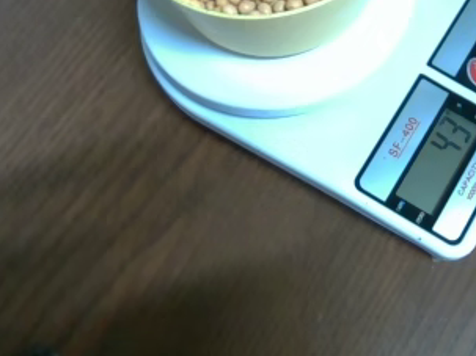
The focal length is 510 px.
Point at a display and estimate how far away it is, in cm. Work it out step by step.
Location: (453, 137)
Endpoints: (420, 150), (456, 172)
Size in the image = sqrt((456 - 420)^2 + (172 - 150)^2) = 42 px
Physical size: about 2.0 cm
Depth = focal length * physical size / size in the image = 510 * 2.0 / 42 = 24.3 cm
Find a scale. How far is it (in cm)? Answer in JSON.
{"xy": [396, 115], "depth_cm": 24.7}
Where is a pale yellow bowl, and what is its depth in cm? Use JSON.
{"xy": [285, 33], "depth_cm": 21.4}
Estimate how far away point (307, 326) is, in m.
0.237
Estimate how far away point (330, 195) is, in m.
0.257
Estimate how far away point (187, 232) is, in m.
0.257
